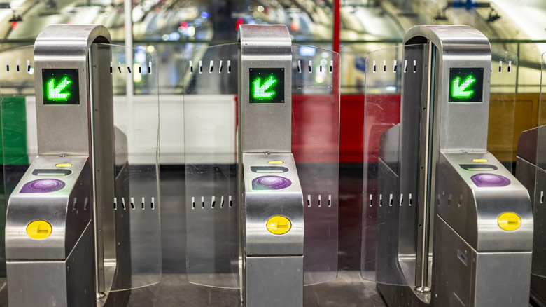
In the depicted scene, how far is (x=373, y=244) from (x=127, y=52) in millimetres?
1706

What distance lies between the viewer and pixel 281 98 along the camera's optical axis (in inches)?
115

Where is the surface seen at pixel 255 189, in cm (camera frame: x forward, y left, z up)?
(261, 7, -15)

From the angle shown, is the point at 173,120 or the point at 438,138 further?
the point at 173,120

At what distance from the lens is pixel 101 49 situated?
314 cm

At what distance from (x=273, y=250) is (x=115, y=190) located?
1127 mm

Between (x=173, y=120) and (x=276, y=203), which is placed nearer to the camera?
(x=276, y=203)

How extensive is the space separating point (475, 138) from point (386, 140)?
0.60 metres

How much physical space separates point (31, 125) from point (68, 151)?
1.88 ft

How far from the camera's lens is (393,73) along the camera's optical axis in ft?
11.1

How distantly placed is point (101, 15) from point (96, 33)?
4319 mm

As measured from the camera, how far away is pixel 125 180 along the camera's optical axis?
11.1ft

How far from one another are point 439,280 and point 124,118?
180cm

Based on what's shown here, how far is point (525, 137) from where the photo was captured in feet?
13.0

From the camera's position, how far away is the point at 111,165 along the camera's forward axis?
3.26 metres

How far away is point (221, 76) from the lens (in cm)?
321

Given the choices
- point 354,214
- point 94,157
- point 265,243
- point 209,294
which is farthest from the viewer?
point 354,214

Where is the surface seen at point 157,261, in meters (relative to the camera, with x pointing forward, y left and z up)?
(3.45, 0.62, -0.58)

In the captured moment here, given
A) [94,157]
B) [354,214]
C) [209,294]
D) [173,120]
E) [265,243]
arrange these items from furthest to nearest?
[173,120]
[354,214]
[209,294]
[94,157]
[265,243]

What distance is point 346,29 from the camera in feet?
23.4

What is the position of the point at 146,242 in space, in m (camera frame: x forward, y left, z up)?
(3.42, 0.68, -0.48)

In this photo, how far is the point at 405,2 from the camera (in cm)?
719

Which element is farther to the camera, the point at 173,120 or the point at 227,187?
the point at 173,120
